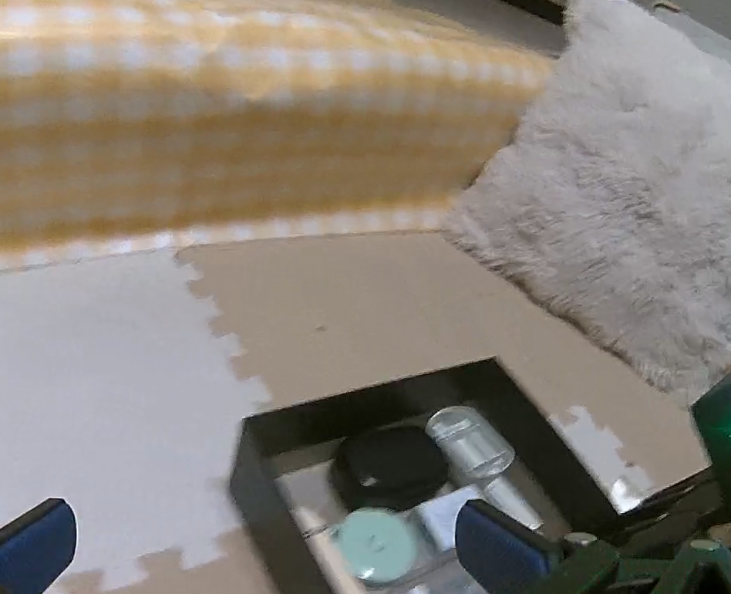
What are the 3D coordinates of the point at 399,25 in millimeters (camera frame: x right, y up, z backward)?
(44, 283, -554)

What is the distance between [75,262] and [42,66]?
19.4 cm

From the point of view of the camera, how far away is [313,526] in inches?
12.43

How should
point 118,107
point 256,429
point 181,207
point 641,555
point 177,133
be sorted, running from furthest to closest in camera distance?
point 181,207 > point 177,133 > point 118,107 > point 256,429 > point 641,555

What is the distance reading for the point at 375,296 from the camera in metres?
0.551

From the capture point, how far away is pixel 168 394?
383 mm

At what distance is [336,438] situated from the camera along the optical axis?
36.2 centimetres

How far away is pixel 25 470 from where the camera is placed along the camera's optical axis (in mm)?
297

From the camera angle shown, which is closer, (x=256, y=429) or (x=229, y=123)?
(x=256, y=429)

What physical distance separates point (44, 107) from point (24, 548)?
1.150ft

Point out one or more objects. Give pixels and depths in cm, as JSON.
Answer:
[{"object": "fluffy grey cushion", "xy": [645, 194], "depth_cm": 53.9}, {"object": "yellow-and-white checked bedspread", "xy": [82, 116], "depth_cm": 37.0}]

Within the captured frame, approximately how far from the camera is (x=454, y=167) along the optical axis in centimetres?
64.9

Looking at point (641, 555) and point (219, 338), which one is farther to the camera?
point (219, 338)

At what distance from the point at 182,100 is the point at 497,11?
1.567 metres

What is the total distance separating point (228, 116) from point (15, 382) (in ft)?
0.857

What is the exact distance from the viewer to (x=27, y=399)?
33.9 centimetres

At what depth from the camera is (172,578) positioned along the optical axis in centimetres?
27.8

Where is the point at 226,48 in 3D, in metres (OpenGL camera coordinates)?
(-0.099, 0.195, -0.408)
